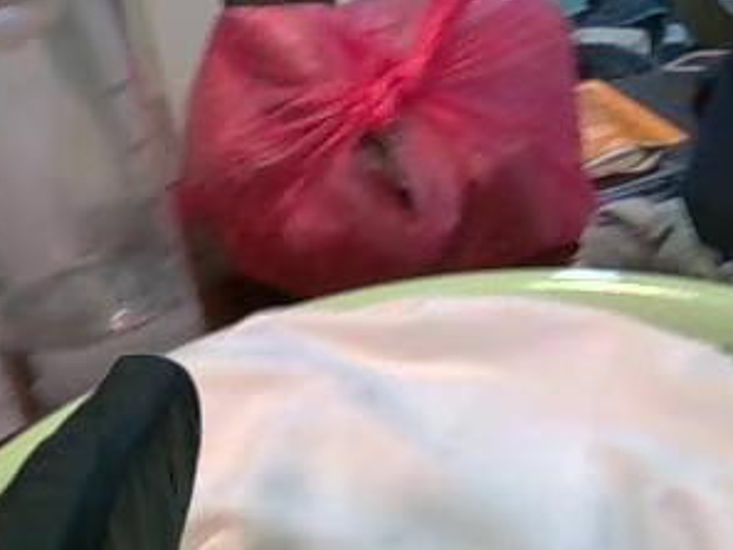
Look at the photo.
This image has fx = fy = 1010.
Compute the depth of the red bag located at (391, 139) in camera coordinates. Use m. Its depth is about 0.362 metres.
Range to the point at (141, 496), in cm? Its depth is about 8.6 centimetres.
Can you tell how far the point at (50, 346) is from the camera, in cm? Roughly 29.2 centimetres from the viewpoint.
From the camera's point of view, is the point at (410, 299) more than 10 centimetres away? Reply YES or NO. YES
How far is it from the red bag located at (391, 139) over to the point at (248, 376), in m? Roughly 0.188 metres.
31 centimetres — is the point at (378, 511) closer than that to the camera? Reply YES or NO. YES
